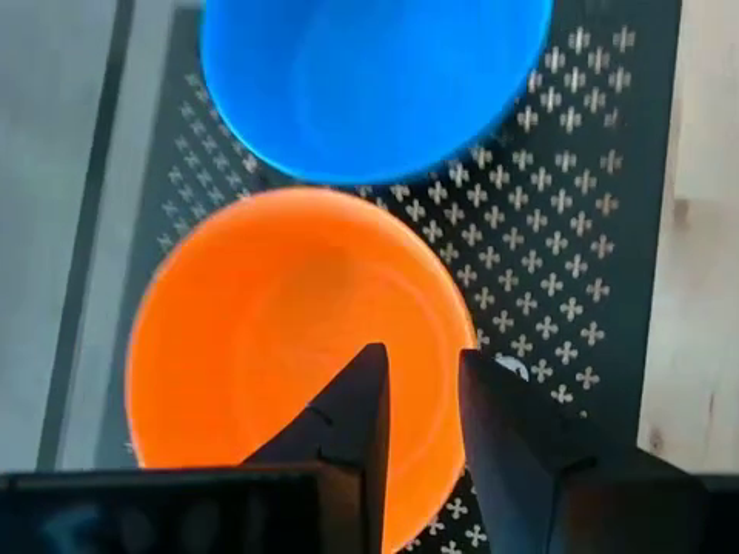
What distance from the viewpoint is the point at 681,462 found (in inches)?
11.58

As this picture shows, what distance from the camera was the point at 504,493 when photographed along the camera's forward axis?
7.5 cm

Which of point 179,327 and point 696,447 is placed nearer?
point 179,327

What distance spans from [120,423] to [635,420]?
22.2 centimetres

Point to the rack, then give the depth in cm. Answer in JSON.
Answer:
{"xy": [587, 183], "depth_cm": 18.6}

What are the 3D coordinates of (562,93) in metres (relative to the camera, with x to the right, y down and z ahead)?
(0.076, -0.072, 0.192)

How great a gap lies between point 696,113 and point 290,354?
0.979 feet

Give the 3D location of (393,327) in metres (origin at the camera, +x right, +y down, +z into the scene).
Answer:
(0.010, 0.020, 0.198)

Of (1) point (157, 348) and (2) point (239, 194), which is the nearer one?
(1) point (157, 348)

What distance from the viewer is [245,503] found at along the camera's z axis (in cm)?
3.6

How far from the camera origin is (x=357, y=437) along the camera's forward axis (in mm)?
66

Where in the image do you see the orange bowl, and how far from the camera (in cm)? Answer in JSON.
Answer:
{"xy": [290, 333], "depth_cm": 21.0}

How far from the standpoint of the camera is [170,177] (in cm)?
24.4

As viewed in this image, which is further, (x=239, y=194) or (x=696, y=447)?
(x=696, y=447)

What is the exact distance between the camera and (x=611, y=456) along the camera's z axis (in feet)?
0.20

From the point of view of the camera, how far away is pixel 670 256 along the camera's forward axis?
30.9cm

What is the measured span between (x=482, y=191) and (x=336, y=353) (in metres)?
0.09

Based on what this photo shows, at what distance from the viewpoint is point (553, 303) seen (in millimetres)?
184
